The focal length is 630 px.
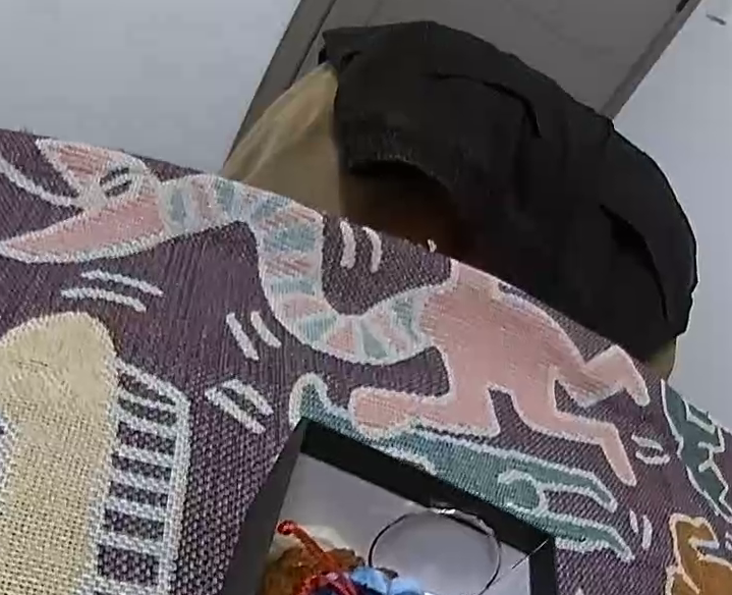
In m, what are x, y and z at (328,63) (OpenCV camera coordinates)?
(-0.033, -0.236, 0.596)

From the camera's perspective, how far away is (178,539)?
204 mm

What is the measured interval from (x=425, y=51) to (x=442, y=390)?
1.291ft

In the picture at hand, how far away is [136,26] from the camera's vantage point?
1.393m

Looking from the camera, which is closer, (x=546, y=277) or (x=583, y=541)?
(x=583, y=541)

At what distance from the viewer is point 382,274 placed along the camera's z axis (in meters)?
0.394

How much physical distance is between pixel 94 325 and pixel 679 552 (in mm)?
382

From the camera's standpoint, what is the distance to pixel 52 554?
6.89 inches

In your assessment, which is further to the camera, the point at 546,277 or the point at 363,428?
the point at 546,277

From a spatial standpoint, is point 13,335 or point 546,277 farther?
point 546,277

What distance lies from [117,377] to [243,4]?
1.401m

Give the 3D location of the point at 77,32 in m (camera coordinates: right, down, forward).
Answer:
(-0.679, -0.713, 1.362)

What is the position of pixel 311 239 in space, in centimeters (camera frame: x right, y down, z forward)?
(-3.3, -3.6, 38.2)

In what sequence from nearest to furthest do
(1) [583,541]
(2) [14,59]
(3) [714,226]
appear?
(1) [583,541] → (3) [714,226] → (2) [14,59]

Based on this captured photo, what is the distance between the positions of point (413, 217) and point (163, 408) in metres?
0.408

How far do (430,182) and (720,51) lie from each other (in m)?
1.269

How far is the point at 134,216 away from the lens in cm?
34.0

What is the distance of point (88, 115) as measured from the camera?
1.502 metres

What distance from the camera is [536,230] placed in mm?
636

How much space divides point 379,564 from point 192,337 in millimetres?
143

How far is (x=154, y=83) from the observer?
4.890 ft

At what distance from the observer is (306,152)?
56.0 cm

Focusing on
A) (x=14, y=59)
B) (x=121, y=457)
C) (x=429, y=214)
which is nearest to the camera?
(x=121, y=457)
